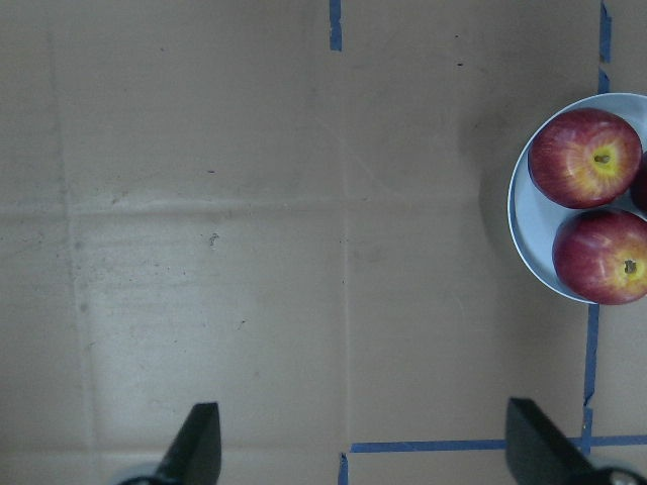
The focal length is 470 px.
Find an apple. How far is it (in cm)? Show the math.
Location: (584, 156)
Edge pixels: (585, 108), (585, 207)
Span in the image = 207 - 108 = 99 px
Actual span ~ 7.6 cm
Depth = focal length * actual span / span in the image = 470 * 7.6 / 99 = 36.1 cm
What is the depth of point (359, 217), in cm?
42.4
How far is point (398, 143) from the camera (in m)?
0.416
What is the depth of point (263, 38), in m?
0.406
